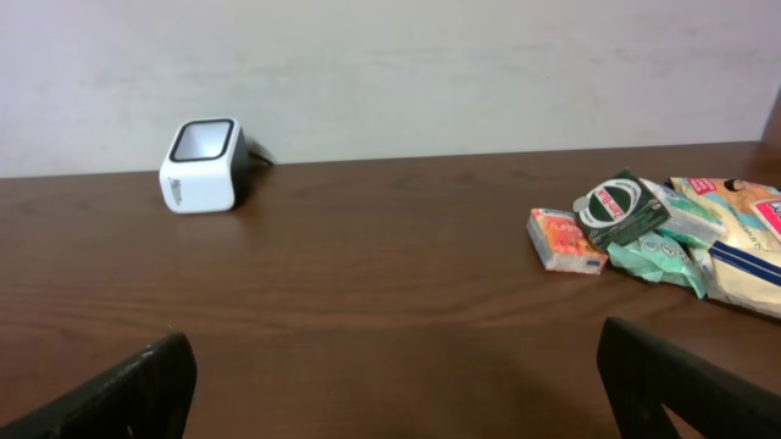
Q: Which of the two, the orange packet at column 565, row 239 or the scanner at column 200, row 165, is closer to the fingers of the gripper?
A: The orange packet
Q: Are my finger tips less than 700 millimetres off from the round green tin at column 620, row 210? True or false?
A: True
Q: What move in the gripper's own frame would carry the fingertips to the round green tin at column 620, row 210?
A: 203 millimetres to the right, then 66 millimetres down, then 247 millimetres forward
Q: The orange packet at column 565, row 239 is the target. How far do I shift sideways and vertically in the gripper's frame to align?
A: 162 millimetres to the right, then 98 millimetres down
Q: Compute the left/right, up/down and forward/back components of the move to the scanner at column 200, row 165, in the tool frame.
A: 223 millimetres to the left, then 66 millimetres down, then 376 millimetres forward
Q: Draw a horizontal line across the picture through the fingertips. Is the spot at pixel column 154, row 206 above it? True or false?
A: True
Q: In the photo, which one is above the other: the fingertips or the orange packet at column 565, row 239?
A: The orange packet at column 565, row 239
